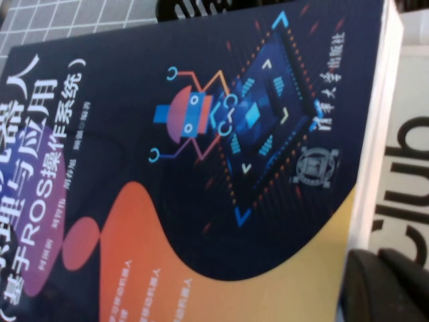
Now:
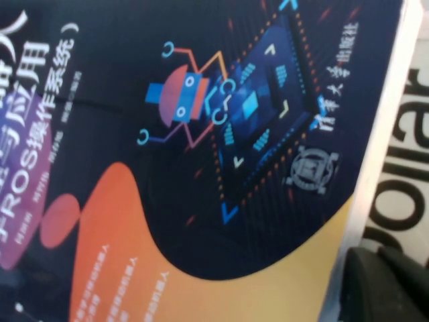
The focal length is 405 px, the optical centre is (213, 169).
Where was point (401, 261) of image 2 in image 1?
on the gripper
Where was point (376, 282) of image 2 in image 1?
on the gripper
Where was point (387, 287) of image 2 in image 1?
on the gripper
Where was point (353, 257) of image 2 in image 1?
on the gripper
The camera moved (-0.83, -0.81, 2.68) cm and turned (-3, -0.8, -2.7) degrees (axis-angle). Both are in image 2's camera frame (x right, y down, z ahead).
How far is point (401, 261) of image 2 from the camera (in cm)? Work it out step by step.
Match in image 1: it moves with the camera, so can't triangulate
Estimated depth ≈ 10.5 cm
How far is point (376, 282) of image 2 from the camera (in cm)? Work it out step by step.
Match in image 1: it moves with the camera, so can't triangulate
Estimated depth ≈ 9.4 cm
